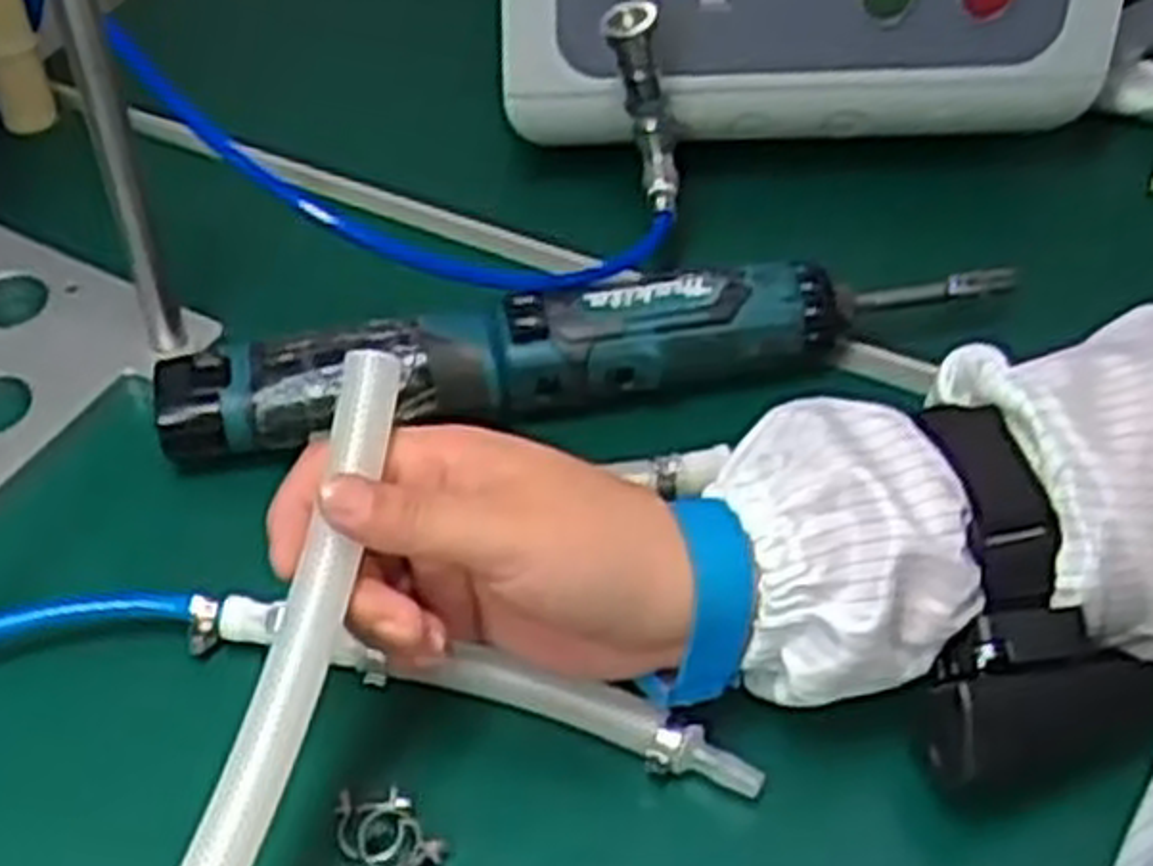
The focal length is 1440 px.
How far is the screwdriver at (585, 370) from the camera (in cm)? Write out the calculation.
Opposite edges: (153, 419), (1017, 273)
Physical size parallel to the image plane ≈ 34.3 cm
Size in pixels = √((1017 − 153)² + (419 − 273)²) = 876 px
Distance = focal length × physical size ÷ size in pixels = 1440 × 34.3 ÷ 876 = 56.4 cm
